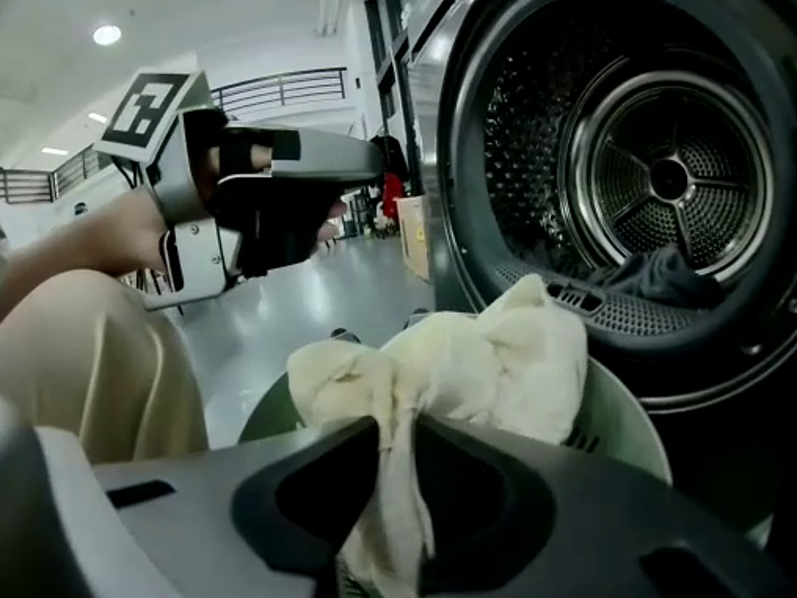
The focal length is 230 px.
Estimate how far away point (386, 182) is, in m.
3.084
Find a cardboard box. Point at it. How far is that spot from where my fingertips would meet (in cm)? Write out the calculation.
Where the fingertips would meet: pixel (379, 408), depth ≈ 10.7 cm
Cardboard box: pixel (413, 206), depth ≈ 127.6 cm
Forward = object depth − fingertip depth = 127.6 − 10.7 = 116.9 cm
Right of the fingertips ≈ 11.8 cm
Down from the fingertips ≈ -56.9 cm
Total distance = √(forward² + right² + down²) = √(116.9² + 11.8² + (-56.9)²) = 130.5 cm
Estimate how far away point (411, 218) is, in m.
1.355
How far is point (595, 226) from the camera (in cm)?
51.4
